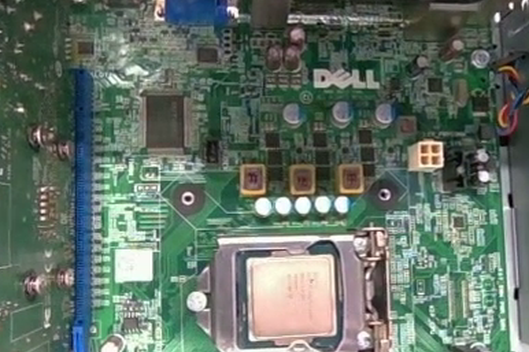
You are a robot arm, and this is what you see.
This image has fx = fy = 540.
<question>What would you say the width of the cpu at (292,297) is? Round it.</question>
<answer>3cm</answer>
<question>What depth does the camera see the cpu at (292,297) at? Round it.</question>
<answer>20cm</answer>
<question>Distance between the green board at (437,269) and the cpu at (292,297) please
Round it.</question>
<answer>6cm</answer>
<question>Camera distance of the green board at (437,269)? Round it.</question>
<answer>22cm</answer>
